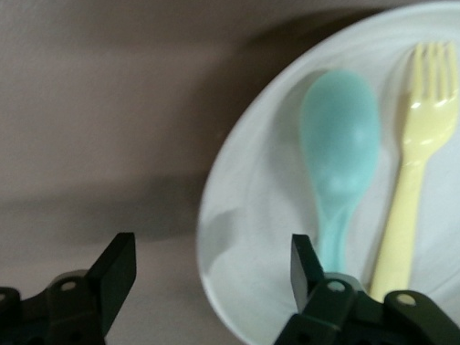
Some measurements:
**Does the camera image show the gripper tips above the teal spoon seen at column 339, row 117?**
no

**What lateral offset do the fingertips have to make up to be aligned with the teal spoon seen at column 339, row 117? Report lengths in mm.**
54 millimeters right

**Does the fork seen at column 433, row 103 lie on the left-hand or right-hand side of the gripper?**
right

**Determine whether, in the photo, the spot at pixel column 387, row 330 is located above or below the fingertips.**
below

